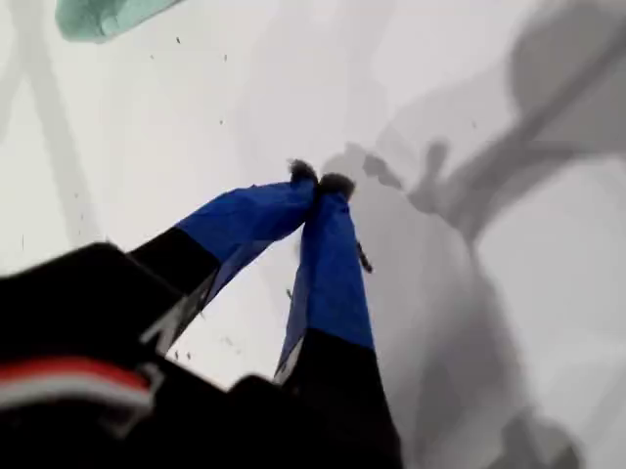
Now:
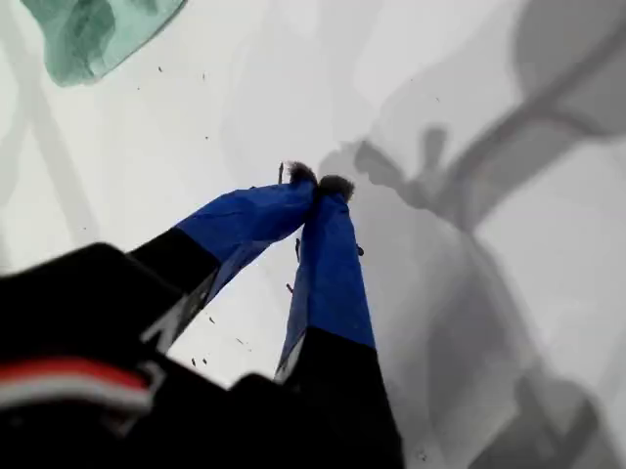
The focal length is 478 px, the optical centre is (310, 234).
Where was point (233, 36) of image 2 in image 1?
[261, 21]
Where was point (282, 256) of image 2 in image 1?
[281, 256]
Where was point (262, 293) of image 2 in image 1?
[258, 291]
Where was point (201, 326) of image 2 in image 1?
hidden
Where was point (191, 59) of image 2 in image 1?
[213, 36]
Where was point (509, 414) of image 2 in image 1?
[495, 451]
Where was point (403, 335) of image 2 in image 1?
[399, 357]
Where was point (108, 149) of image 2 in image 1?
[110, 114]
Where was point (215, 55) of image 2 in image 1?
[240, 37]
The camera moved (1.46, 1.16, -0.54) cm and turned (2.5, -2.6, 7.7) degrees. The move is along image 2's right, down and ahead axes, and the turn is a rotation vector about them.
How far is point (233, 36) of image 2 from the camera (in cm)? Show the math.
Same point in image 1: (261, 21)
Lens distortion: small
Without the rotation = (261, 21) rotated by (-2.5, 2.6, -7.7) degrees = (257, 53)
Shift in x = 257 - 233 = 24 px
Pixels from centre = 257 - 310 = -53 px
Depth = (focal length * move right - pixels from centre * move ahead) / shift = (478 * 1.46 - (-53) * (-0.54)) / 24 = (697.88 - 28.62) / 24 = 669.26 / 24 = 27.9 cm
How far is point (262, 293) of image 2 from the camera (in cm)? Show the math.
Same point in image 1: (258, 291)
Lens distortion: small
Without the rotation = (258, 291) rotated by (-2.5, 2.6, -7.7) degrees = (289, 317)
Shift in x = 289 - 262 = 27 px
Pixels from centre = 289 - 310 = -21 px
Depth = (focal length * move right - pixels from centre * move ahead) / shift = (478 * 1.46 - (-21) * (-0.54)) / 27 = (697.88 - 11.34) / 27 = 686.54 / 27 = 25.4 cm
